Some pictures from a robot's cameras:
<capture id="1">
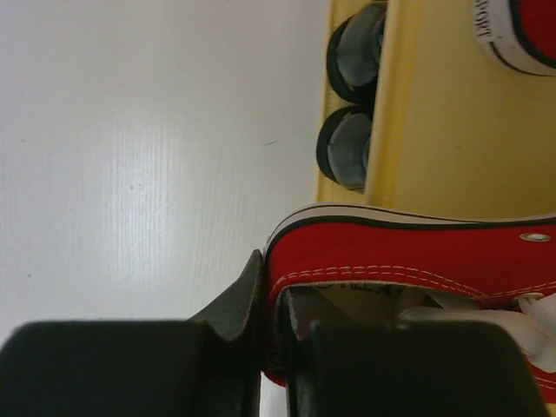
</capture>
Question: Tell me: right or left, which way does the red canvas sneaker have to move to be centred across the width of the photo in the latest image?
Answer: left

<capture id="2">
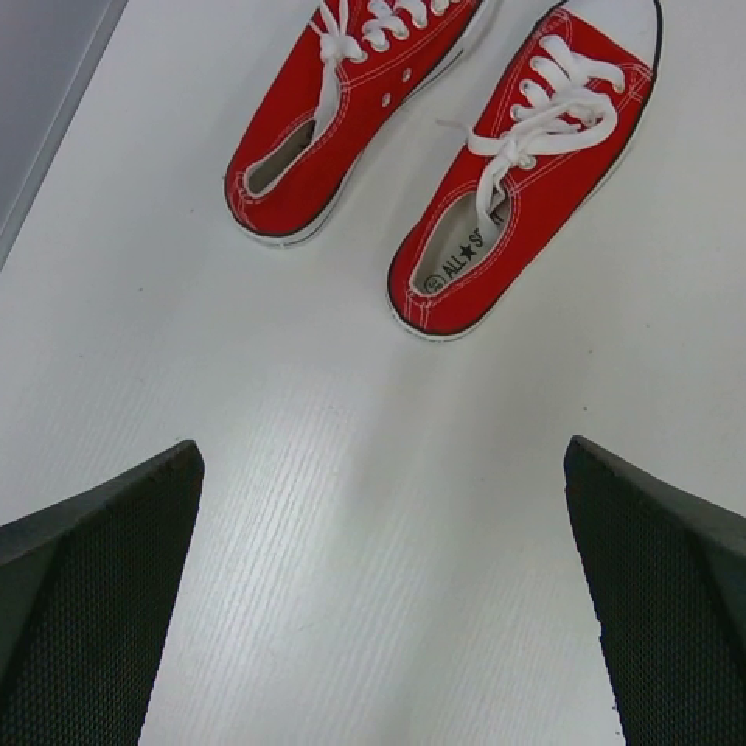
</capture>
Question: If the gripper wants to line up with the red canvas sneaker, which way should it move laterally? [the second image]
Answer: right

